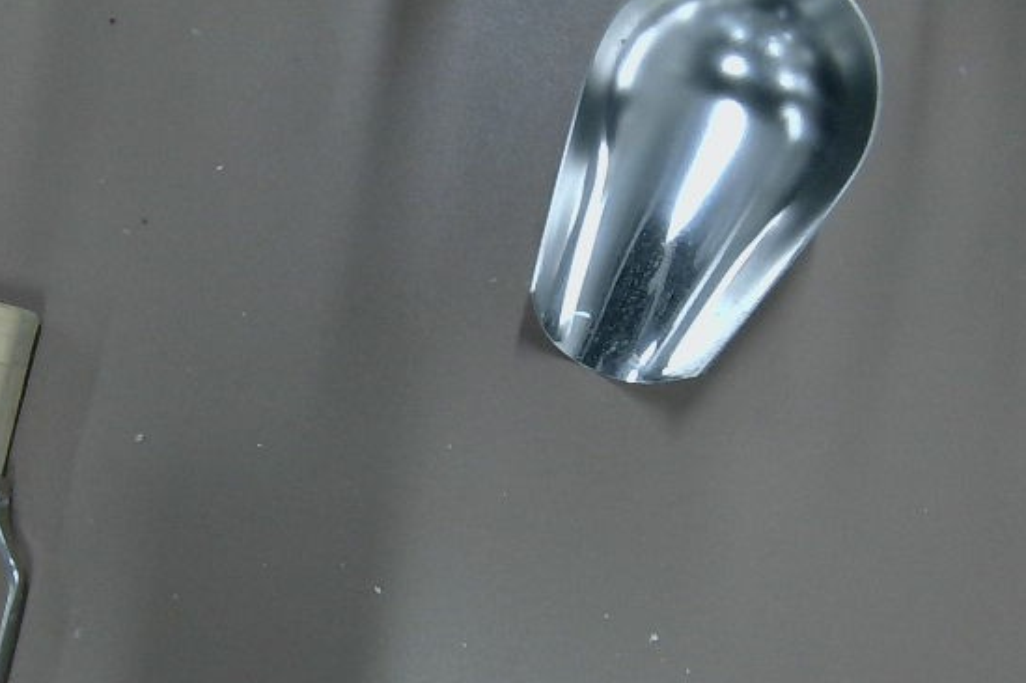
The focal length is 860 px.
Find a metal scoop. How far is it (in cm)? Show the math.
Location: (702, 176)
Opposite edges: (574, 120), (835, 202)
Apparent size = √((835 − 574)² + (202 − 120)²) = 274 px
Physical size ≈ 9.3 cm
Depth = focal length × physical size ÷ apparent size = 860 × 9.3 ÷ 274 = 29.2 cm
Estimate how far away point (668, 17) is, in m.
0.292
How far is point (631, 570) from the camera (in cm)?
32.0
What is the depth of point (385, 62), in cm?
32.4
